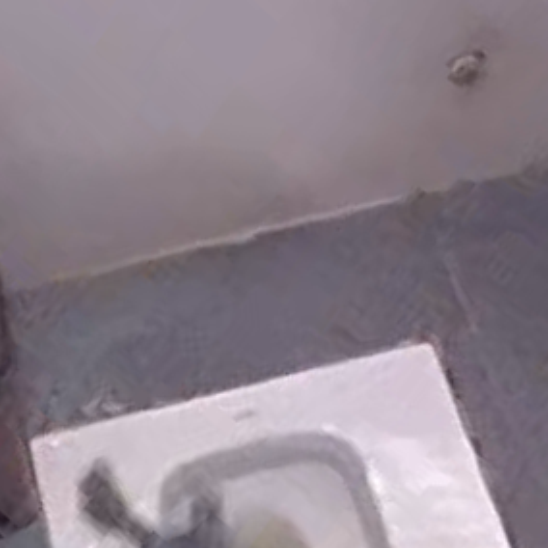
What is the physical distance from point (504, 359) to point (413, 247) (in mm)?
140

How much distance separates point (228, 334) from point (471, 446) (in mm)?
271

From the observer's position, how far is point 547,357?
50.87 inches

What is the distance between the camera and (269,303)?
1328 mm

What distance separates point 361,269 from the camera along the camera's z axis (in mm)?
1311

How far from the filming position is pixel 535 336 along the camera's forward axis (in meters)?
1.294

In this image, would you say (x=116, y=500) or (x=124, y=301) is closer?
(x=116, y=500)

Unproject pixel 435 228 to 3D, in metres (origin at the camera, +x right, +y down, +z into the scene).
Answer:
(0.156, -0.043, 1.307)

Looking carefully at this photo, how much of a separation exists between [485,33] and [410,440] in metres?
0.376

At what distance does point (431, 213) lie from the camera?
1.309 meters

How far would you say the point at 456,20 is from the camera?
1.221m

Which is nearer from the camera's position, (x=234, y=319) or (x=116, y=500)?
(x=116, y=500)

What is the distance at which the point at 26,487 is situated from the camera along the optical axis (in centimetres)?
118.9

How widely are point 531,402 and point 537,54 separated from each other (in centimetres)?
32.8

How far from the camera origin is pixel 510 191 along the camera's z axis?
1298 mm

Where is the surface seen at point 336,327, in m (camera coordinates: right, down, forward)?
(0.062, 0.053, 1.325)

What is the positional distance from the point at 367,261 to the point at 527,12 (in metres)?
0.278

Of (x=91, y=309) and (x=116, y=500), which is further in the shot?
(x=91, y=309)

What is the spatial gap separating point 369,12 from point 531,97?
16.8cm

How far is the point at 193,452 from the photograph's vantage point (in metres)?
1.260

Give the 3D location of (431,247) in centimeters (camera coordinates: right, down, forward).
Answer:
(15.3, -2.4, 130.6)
